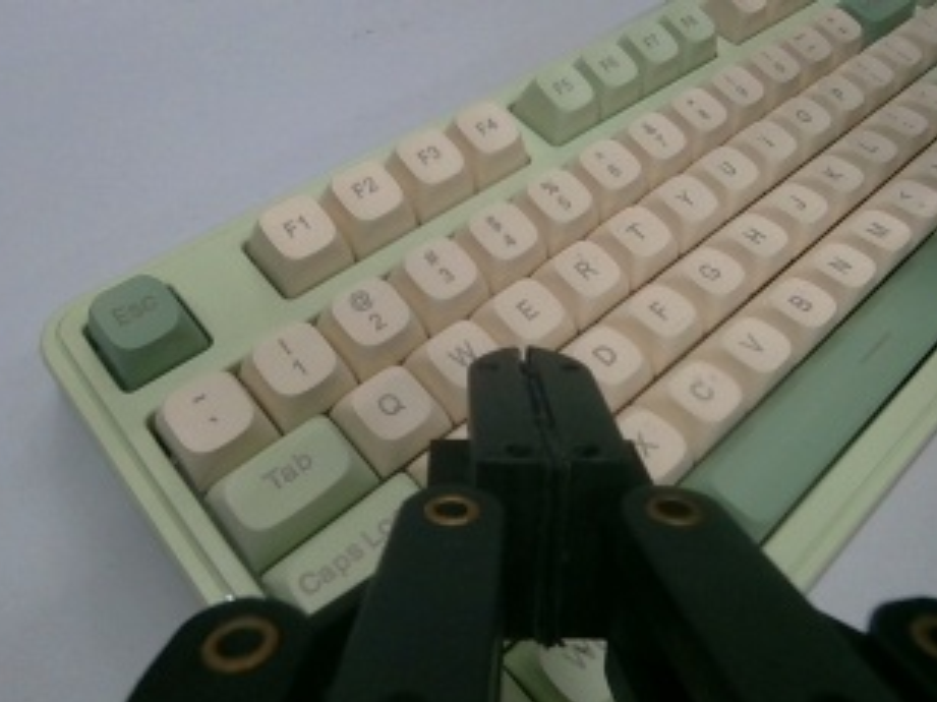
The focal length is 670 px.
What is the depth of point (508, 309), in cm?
14.4
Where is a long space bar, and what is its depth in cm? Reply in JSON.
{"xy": [773, 456], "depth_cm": 13.2}
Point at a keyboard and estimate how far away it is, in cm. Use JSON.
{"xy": [724, 212], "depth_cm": 17.2}
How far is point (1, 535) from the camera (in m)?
0.142
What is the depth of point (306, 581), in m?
0.111
